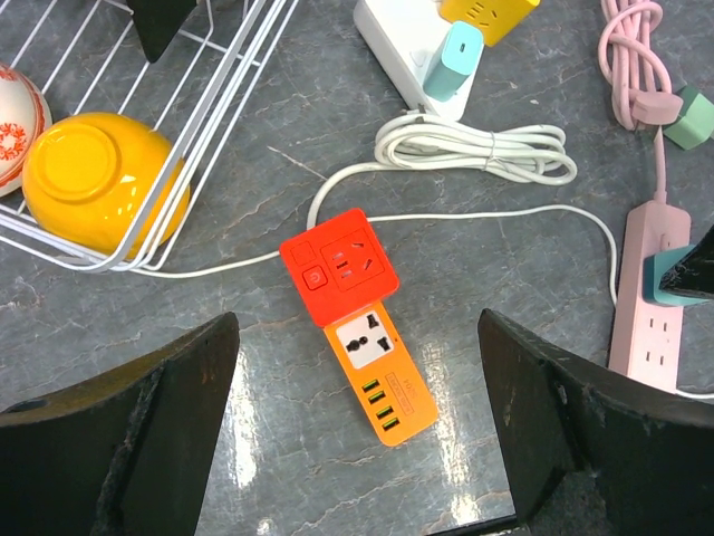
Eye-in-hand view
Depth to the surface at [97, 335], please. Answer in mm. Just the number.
333

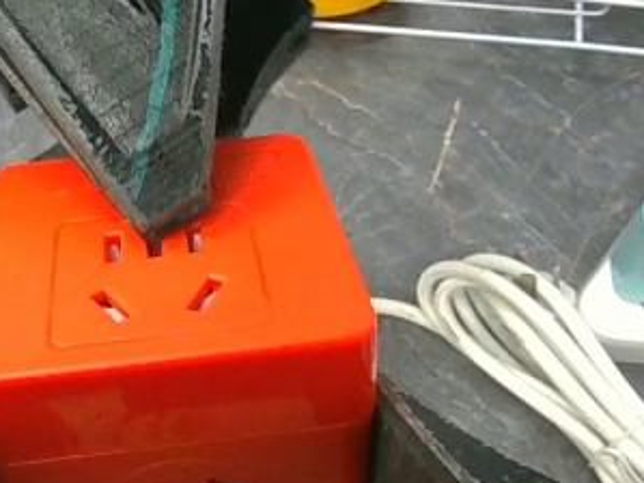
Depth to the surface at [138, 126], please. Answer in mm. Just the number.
131

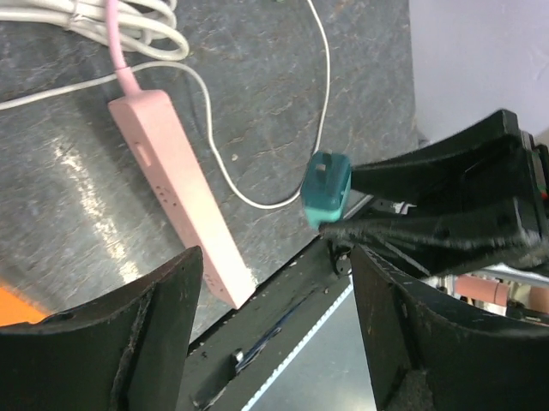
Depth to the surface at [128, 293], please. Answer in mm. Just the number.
89

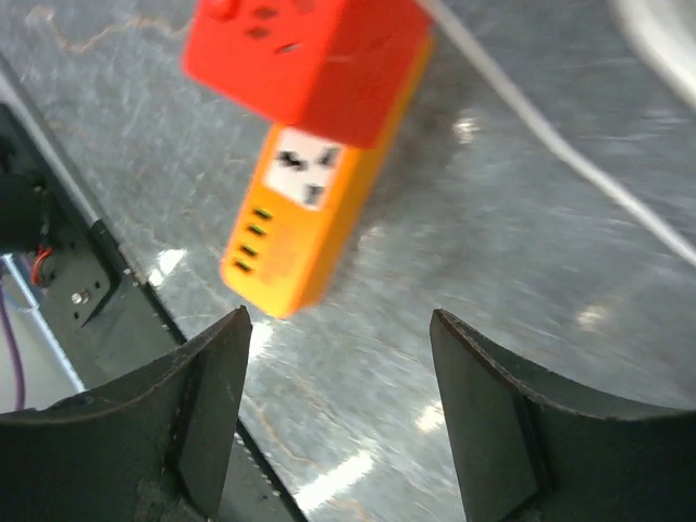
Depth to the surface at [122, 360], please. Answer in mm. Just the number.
327

